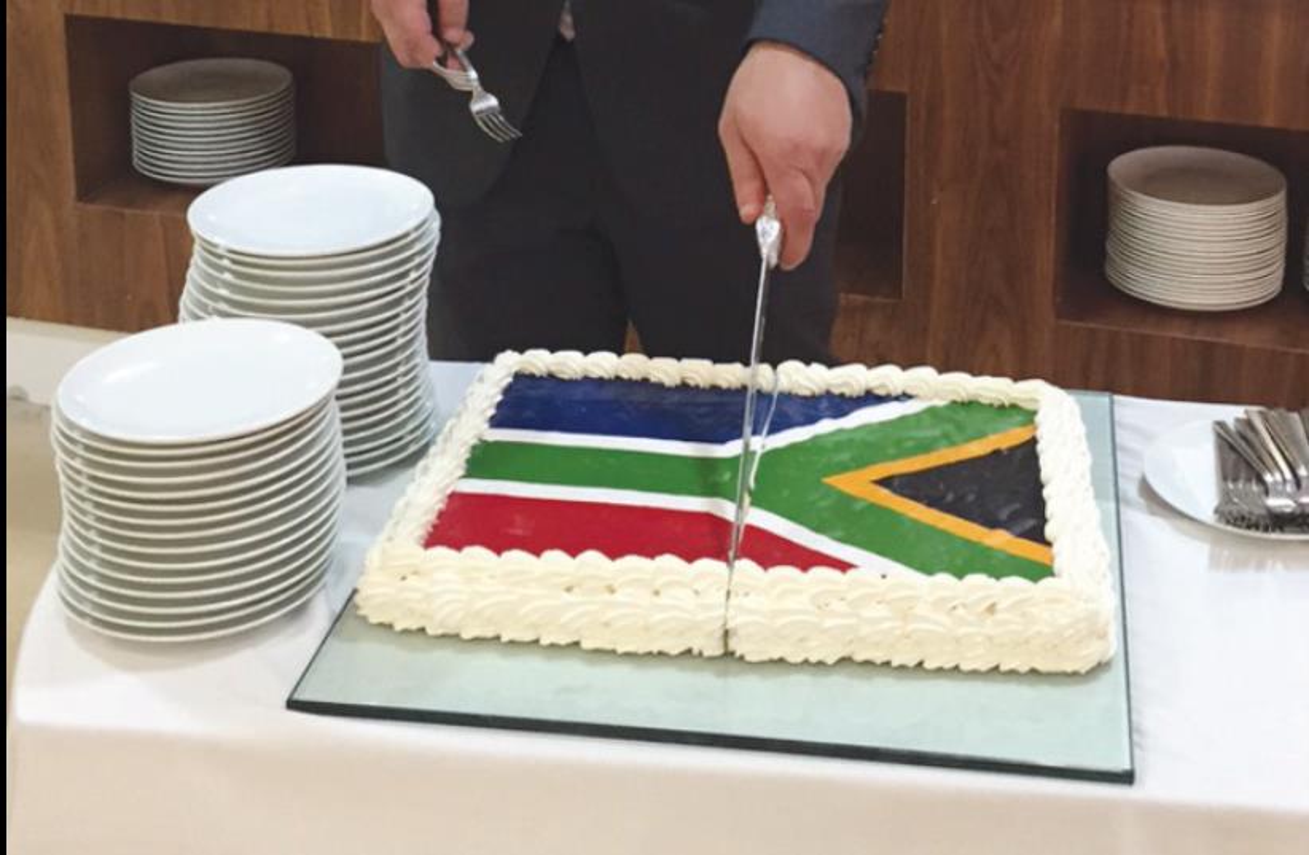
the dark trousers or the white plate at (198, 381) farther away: The dark trousers
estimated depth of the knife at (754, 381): 2.0 metres
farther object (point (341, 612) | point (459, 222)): Point (459, 222)
